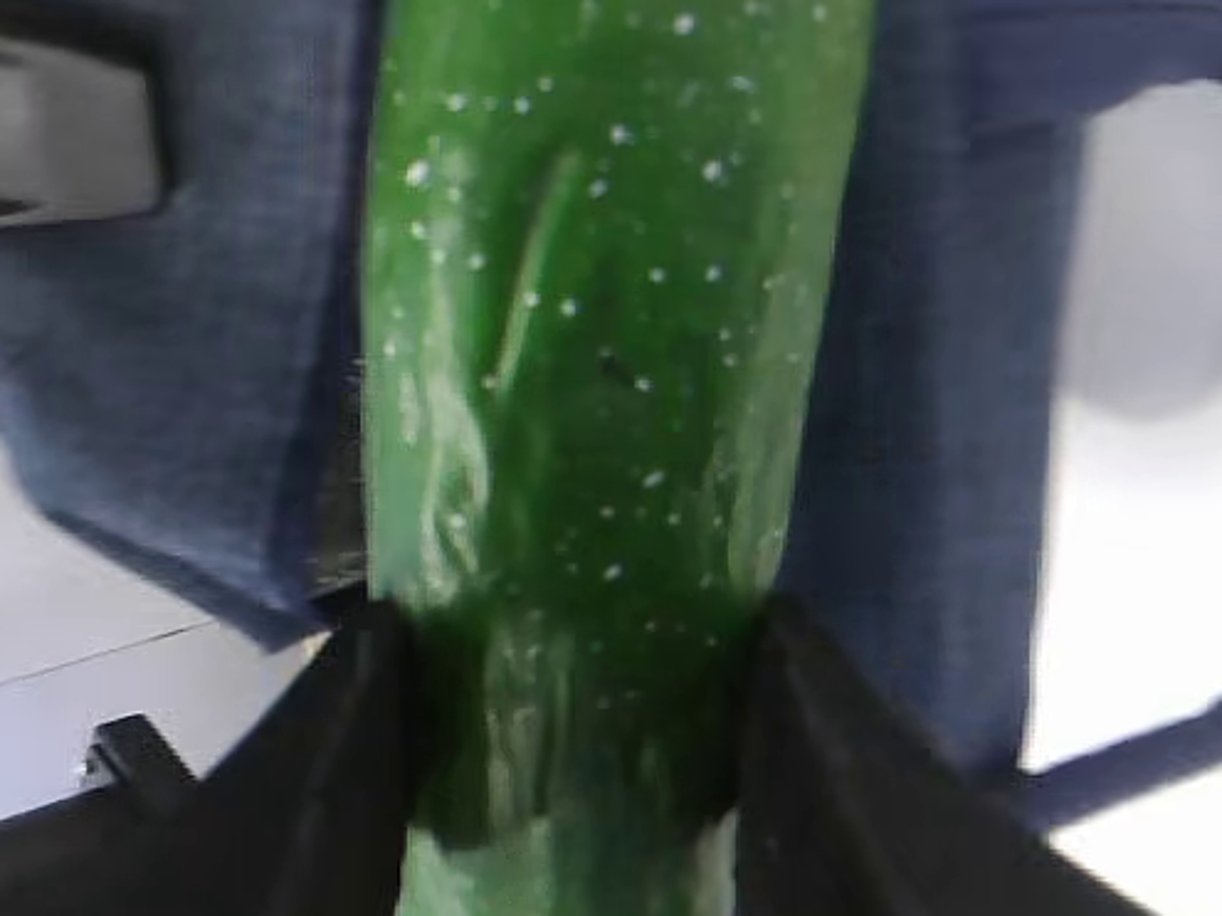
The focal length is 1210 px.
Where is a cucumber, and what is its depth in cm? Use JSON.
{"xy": [628, 58], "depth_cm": 9.1}
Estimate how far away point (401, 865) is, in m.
0.11
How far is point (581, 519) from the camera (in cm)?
10.1
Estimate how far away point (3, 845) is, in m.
0.51
